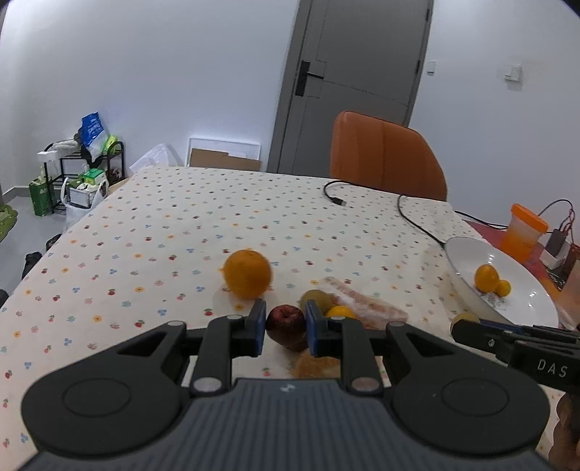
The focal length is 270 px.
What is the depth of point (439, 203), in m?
0.586
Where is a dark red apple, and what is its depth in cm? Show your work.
Position in the image: (286, 321)
Edge pixels: (285, 346), (286, 304)
Size in pixels = √((286 − 285)² + (346 − 304)²) = 42 px
True size ≈ 2.1 cm
Depth = focal length × true size / size in pixels = 270 × 2.1 / 42 = 13.5 cm
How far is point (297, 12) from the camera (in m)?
1.175
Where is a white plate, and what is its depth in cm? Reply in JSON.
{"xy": [468, 257], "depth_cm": 33.1}
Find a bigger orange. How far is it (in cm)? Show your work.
Position in the image: (246, 269)
Edge pixels: (230, 255), (264, 290)
Size in pixels = √((264 − 230)² + (290 − 255)²) = 49 px
True size ≈ 4.0 cm
Depth = focal length × true size / size in pixels = 270 × 4.0 / 49 = 22.0 cm
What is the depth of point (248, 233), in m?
0.316
